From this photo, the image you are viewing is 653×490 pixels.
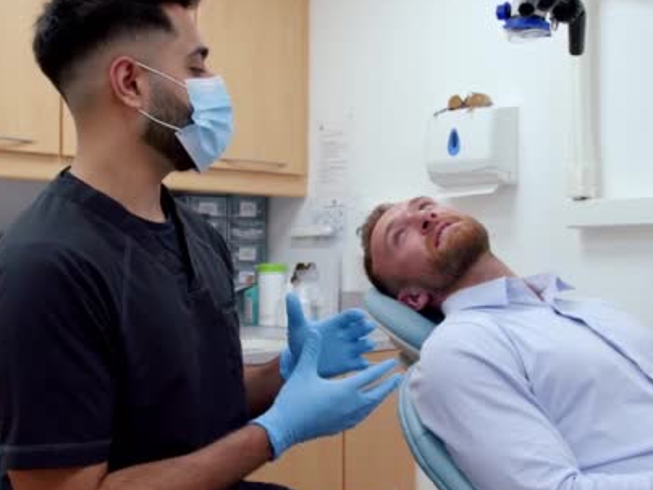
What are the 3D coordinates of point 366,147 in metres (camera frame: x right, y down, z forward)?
(0.12, -0.30, 2.83)

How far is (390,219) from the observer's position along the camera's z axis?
5.50 ft

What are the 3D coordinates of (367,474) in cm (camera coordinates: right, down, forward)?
(12, 65, 255)

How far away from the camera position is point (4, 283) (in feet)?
3.52

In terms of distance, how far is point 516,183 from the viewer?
240 cm

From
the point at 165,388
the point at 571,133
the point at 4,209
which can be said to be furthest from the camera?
the point at 4,209

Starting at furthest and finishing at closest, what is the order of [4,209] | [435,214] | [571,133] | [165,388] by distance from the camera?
[4,209] > [571,133] > [435,214] > [165,388]

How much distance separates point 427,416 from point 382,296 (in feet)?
1.13

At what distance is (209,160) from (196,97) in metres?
0.10

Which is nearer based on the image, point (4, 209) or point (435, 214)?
point (435, 214)

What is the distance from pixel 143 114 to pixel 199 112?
0.31 feet

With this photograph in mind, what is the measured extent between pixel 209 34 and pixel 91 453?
1.86 m

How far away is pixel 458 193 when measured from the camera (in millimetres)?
2524

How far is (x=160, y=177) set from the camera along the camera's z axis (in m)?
1.34

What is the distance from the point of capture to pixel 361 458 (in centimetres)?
254

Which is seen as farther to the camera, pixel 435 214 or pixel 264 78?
pixel 264 78

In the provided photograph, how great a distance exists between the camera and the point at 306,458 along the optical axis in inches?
94.3

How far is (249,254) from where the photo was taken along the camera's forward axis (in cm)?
310

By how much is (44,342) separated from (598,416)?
0.80m

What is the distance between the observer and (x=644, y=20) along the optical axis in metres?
2.11

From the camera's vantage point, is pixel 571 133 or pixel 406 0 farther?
pixel 406 0

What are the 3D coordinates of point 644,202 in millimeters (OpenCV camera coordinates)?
(715, -95, 2017)

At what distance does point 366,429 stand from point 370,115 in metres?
0.97
